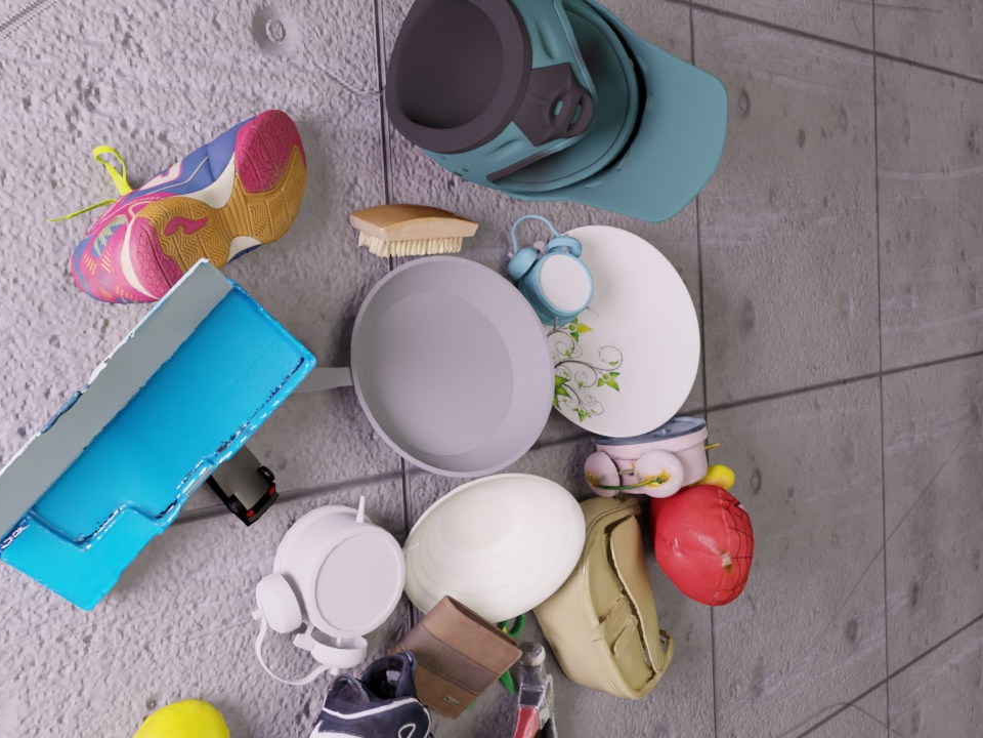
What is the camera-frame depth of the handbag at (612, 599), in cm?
100.7
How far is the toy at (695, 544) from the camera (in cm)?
102.6
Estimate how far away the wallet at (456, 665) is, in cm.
87.9
